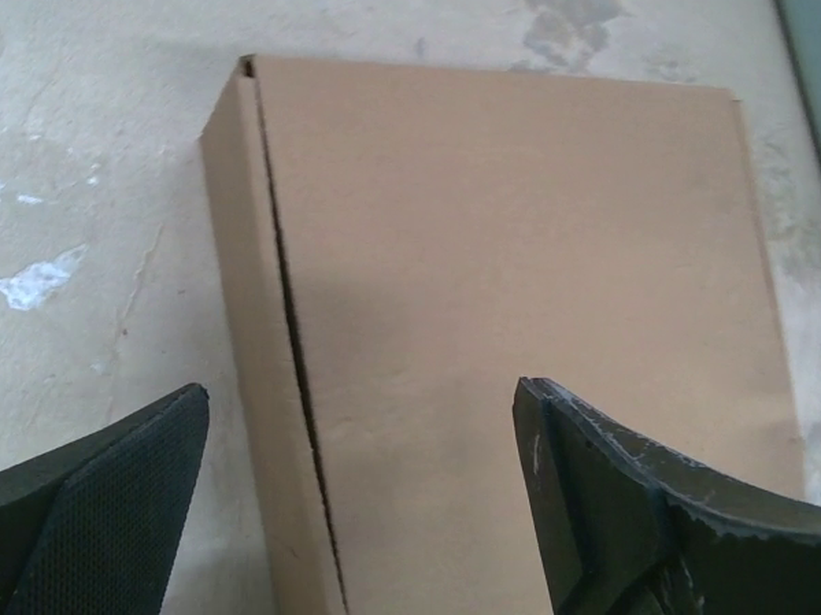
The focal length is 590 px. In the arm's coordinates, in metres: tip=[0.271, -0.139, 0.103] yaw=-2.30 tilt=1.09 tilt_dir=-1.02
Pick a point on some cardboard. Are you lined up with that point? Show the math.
Cardboard: at (487, 228)
Going straight down, the gripper lands at: (322, 388)
Error right in the image: about 0.059 m
Error up in the image: about 0.057 m
Image right, in the arm's axes = (cos(yaw), sin(yaw)) = (cos(-2.30), sin(-2.30)) = (-0.666, -0.746)
Image up, in the arm's axes = (-sin(yaw), cos(yaw)) = (0.746, -0.666)
Move = error right * image right + error up * image up = 0.059 * (-0.666, -0.746) + 0.057 * (0.746, -0.666) = (0.003, -0.082) m
Goal = tip + move = (0.271, -0.139) + (0.003, -0.082) = (0.274, -0.221) m
Length of the move = sqrt(0.003^2 + (-0.082)^2) = 0.082 m
Lined up (within 0.02 m)? 0.082 >= 0.02, so no
